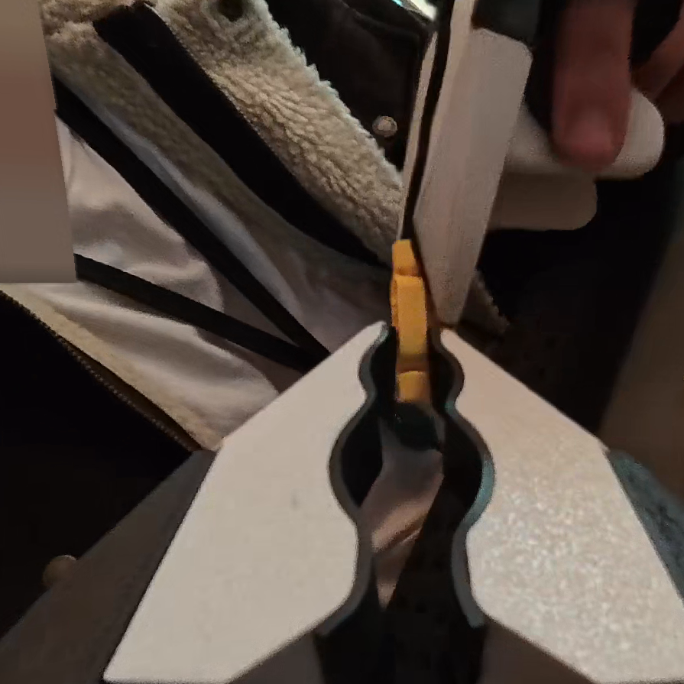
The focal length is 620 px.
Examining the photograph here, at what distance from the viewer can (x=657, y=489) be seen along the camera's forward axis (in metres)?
0.081

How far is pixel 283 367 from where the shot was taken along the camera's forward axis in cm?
37.3

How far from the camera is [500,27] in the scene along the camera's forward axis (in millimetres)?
141

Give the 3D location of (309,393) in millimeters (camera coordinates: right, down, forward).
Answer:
(-5, 10, 110)

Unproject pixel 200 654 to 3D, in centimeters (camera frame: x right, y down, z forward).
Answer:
(-1.5, 3.4, 6.6)

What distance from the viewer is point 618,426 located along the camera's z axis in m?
0.266

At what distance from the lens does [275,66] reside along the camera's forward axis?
1.150 ft

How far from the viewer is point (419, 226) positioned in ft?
0.508

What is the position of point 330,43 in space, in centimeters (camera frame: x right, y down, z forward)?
(-0.3, -18.3, 40.7)

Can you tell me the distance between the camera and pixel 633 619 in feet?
0.208

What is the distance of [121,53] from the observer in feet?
1.077

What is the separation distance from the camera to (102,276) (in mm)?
335
